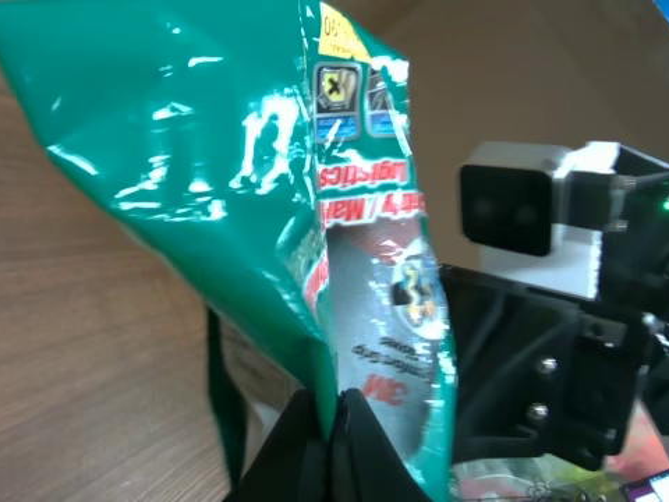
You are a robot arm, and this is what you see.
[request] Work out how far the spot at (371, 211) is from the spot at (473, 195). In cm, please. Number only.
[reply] 10.2
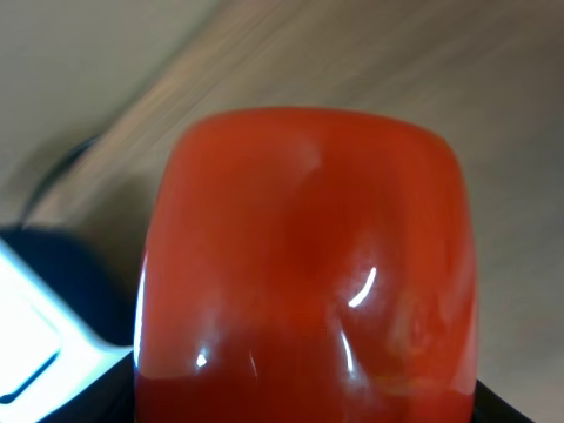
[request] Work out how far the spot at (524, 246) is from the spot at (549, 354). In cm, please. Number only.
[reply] 5.4
